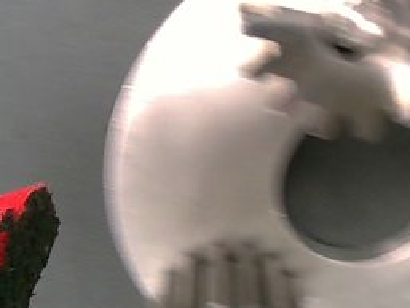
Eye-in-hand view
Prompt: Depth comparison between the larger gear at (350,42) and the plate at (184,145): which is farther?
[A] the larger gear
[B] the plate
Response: B

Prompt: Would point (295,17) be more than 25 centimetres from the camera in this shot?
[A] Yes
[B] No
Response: B

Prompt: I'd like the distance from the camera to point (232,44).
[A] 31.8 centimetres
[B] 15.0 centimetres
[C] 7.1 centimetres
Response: B

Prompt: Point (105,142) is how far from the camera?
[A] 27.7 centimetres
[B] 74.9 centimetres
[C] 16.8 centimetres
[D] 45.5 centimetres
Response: C

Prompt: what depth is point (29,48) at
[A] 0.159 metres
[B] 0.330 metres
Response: A

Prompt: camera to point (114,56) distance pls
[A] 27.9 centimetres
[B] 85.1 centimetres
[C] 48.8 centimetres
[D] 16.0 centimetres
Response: D

